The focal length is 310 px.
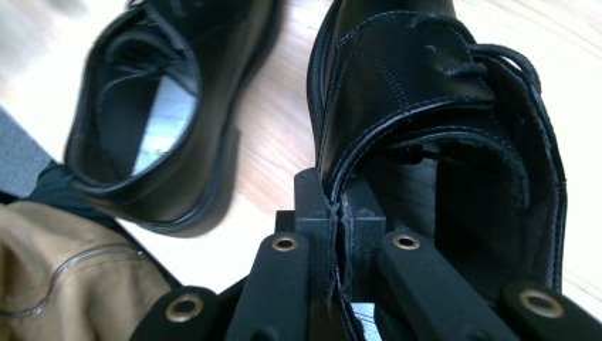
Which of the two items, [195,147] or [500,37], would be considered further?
[500,37]

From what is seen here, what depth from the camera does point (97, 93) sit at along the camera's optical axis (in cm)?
19.9

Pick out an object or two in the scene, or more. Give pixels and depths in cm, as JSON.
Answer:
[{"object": "brown sleeve", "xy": [64, 270], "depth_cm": 25.5}]

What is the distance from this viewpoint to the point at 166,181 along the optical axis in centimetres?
17.9

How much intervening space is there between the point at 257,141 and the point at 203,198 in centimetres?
6.7

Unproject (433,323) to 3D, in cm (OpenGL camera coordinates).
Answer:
(2.1, -2.5, -4.9)

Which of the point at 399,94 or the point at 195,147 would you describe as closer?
the point at 399,94

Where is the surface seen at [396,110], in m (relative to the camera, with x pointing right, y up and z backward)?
(0.025, 0.016, -0.081)

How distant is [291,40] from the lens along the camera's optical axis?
27.2 centimetres

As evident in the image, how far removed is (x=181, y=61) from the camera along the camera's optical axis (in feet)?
0.62

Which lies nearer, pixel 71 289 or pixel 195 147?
pixel 195 147

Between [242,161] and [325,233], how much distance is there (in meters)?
0.18

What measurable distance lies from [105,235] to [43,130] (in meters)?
0.12

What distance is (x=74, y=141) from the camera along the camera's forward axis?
185mm

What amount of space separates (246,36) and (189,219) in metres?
0.13

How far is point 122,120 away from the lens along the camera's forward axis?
0.22 meters

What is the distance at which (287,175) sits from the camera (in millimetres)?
244

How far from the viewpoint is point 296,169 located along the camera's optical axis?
0.24m
